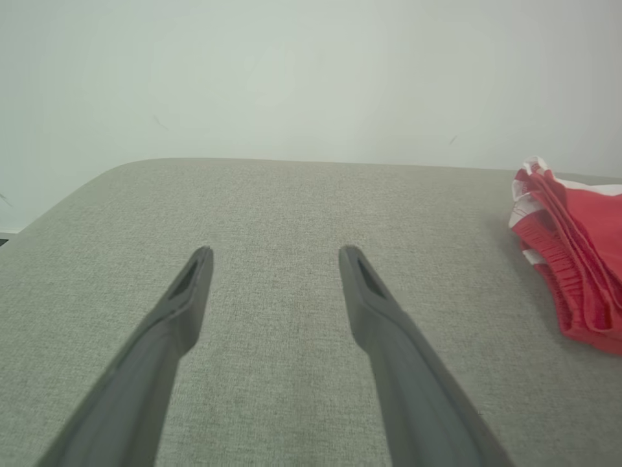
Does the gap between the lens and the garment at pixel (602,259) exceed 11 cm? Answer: yes
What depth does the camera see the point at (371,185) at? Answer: Somewhere near 40.6 cm.
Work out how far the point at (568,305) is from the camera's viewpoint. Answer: I'd say 22.3 cm.
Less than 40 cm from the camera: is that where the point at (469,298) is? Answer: yes
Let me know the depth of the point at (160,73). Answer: 56.7 cm, roughly.
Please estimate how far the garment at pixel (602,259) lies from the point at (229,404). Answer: They're about 26.3 cm apart.
